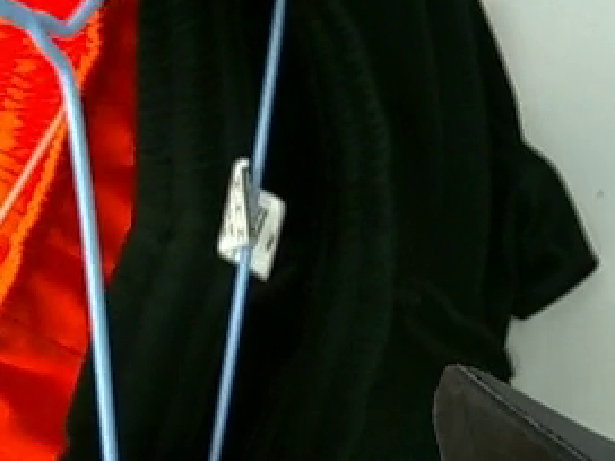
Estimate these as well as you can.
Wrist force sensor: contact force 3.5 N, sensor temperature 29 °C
1. How far from the point at pixel (x=344, y=310) is pixel (x=249, y=59)?
0.102 m or so.
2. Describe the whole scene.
Dark fabric with a small white tag fills the middle of the view, with bright orange-red fabric to its left. Thin bluish-grey wires run in front of the fabric, and a pale surface is visible on the right. A dark object, probably part of the gripper, pokes in at the lower right corner.
3. So how much further back is pixel (x=489, y=168) than the point at pixel (x=344, y=310), then?
0.169 m behind.
4. Report the depth value at pixel (x=249, y=59).
The depth is 0.341 m.
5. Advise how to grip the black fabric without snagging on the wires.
Pinch a loose fold between the wires and lift it slowly, keeping the fingers clear of the metal.
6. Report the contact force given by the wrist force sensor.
The wrist force sensor gives a contact force of 3.5 N.
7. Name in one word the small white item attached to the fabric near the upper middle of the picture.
Tag
